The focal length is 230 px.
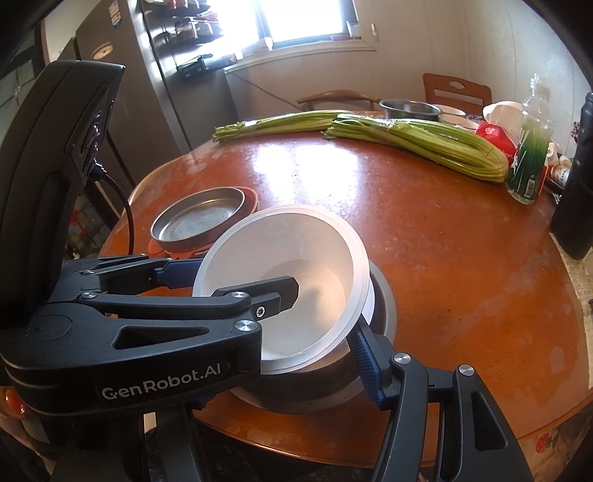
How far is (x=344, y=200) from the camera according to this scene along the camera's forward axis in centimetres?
30.8

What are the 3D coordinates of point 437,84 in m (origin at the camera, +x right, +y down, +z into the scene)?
(0.726, -0.850, 0.731)

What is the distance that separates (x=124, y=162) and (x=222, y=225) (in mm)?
1216

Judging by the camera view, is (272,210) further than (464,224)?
No

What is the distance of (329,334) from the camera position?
99 millimetres

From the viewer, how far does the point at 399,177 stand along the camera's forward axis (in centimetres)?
32.6

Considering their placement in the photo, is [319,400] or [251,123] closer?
[319,400]

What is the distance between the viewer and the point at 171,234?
286 millimetres

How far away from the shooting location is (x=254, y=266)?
6.61 inches

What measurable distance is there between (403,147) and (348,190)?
0.594 ft

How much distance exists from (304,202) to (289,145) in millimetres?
242

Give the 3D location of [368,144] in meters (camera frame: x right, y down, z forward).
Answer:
(0.161, -0.231, 0.426)

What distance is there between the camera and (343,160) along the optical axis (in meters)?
0.392

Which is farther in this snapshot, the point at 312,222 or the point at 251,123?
the point at 251,123

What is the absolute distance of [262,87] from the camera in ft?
3.733

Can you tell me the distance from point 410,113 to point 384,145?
0.117 m

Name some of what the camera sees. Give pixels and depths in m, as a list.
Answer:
- steel bowl [381,314]: 0.148 m

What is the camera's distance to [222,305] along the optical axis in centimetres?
7.9
